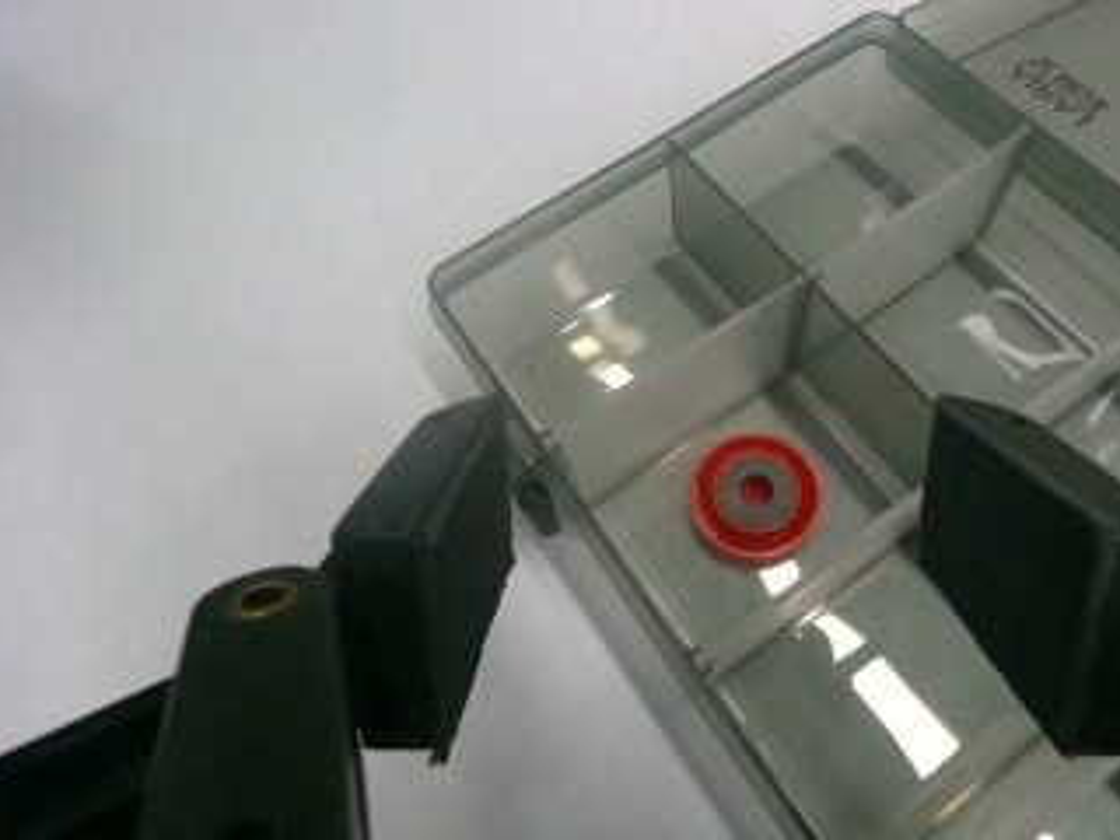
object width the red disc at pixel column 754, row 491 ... 0.028m
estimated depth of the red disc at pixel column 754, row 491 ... 0.174m
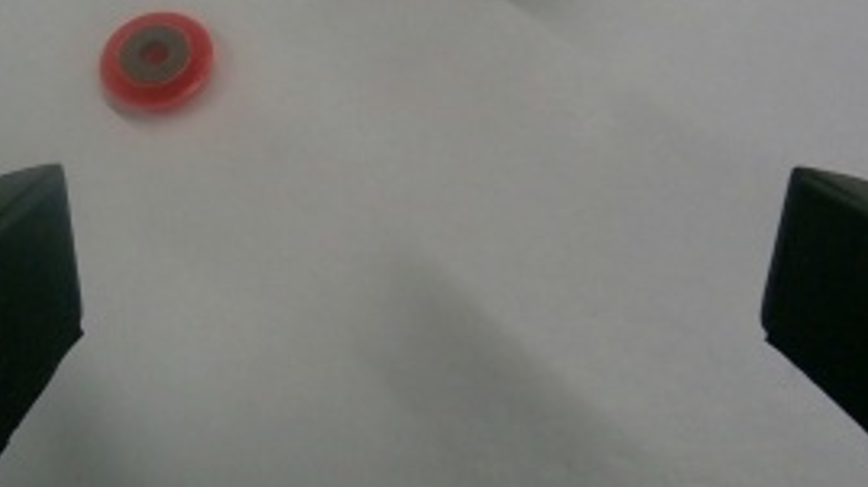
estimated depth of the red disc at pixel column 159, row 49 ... 0.182m
